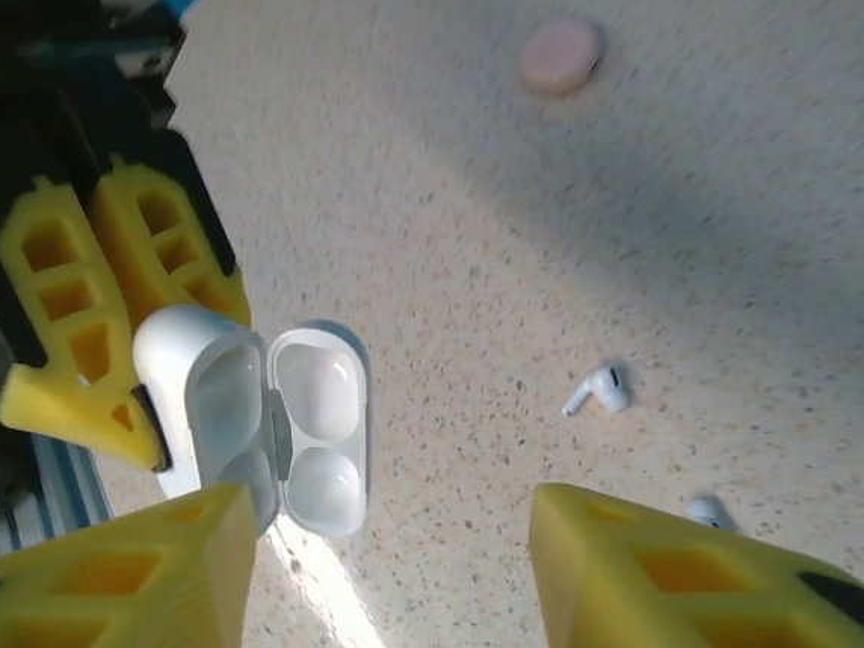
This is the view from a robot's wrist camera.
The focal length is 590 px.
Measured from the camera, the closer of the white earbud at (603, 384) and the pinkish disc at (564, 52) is the white earbud.
